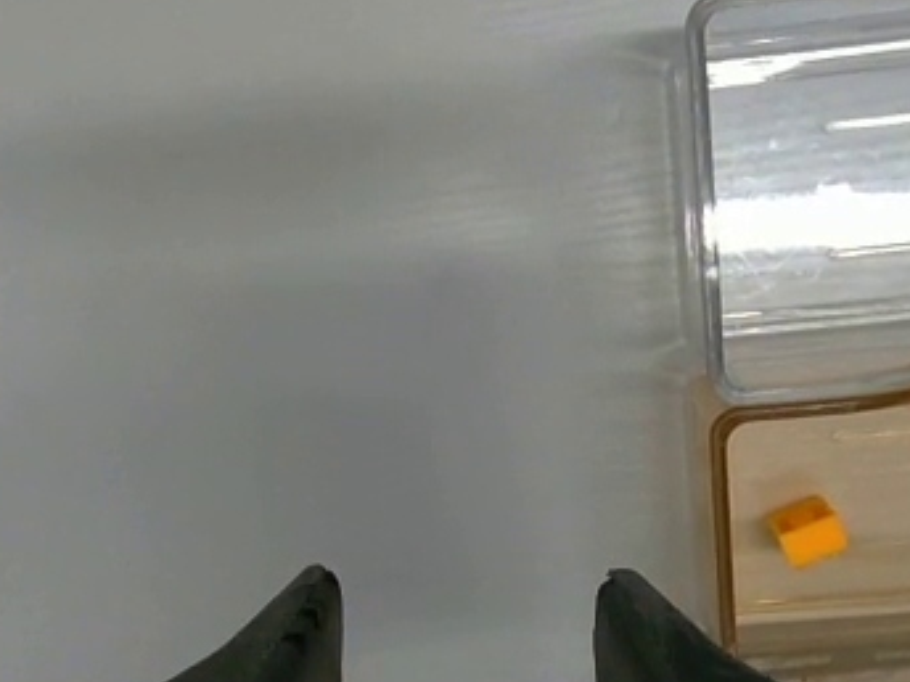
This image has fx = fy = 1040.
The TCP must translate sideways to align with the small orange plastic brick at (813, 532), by nine centimetres to the right.
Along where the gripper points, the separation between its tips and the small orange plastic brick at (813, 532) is eight centimetres.
